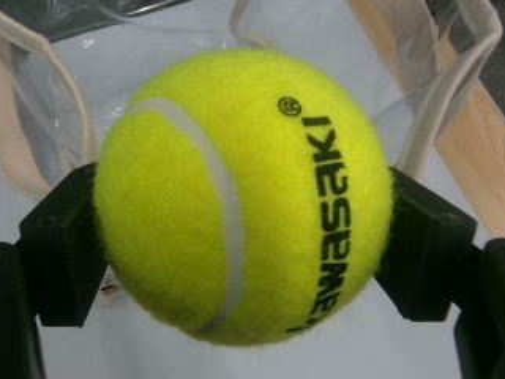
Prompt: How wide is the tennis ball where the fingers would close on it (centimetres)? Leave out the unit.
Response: 6.3

